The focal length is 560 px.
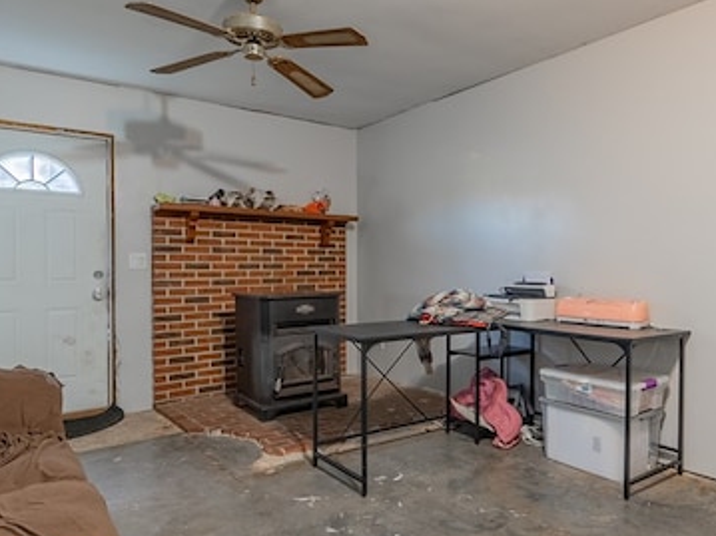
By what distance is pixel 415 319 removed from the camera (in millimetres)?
3437

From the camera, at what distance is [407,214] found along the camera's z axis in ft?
15.7

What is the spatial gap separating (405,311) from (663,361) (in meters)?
2.40

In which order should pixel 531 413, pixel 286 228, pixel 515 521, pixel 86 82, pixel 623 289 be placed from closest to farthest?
pixel 515 521 < pixel 623 289 < pixel 531 413 < pixel 86 82 < pixel 286 228

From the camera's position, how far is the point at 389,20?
307 centimetres

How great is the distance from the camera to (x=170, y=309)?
4.61 metres

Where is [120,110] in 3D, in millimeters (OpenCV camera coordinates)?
(-1672, -1137, 4412)

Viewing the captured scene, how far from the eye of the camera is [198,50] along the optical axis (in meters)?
3.64

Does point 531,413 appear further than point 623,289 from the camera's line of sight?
Yes

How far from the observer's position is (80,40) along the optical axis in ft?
11.7

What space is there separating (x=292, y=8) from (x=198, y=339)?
2729 mm

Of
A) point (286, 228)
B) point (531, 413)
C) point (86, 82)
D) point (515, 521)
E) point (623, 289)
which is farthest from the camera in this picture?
point (286, 228)

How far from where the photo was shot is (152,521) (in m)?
2.49

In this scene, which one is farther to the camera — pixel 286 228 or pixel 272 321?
pixel 286 228

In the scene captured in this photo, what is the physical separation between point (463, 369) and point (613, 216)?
1.66 m

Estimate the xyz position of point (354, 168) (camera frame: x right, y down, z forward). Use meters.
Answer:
(0.00, -0.95, 5.48)

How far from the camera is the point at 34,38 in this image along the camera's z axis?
357 cm

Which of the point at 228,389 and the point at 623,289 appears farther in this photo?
the point at 228,389

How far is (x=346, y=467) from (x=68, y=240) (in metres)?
2.64

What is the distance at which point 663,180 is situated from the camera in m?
2.77

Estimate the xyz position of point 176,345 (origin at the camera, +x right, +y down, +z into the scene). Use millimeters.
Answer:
(-1366, 611, 4611)

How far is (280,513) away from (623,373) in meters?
1.77

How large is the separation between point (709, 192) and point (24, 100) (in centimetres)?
426
